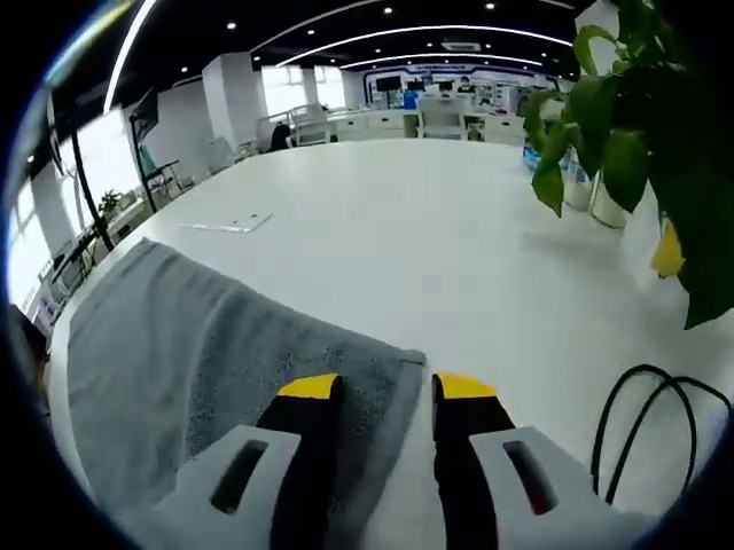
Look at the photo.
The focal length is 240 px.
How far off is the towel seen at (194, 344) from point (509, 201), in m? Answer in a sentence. The straight-line distance between point (509, 201) and the towel seen at (194, 344) is 0.41 m.
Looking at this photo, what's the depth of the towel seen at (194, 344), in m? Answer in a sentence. The camera is separated from the towel seen at (194, 344) by 0.16 m.
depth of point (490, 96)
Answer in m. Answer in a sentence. The photo places point (490, 96) at a depth of 4.08 m.
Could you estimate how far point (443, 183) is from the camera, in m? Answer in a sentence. From the viewpoint of this photo, point (443, 183) is 0.36 m away.
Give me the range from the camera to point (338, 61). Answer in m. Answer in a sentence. From the lens, point (338, 61) is about 5.15 m away.
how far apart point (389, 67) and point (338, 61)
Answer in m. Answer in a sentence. The distance separating point (389, 67) and point (338, 61) is roughly 1.54 m.
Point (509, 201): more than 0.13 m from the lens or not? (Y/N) Y
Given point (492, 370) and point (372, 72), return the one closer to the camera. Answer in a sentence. The nearer to the camera, of point (492, 370) and point (372, 72), is point (492, 370).
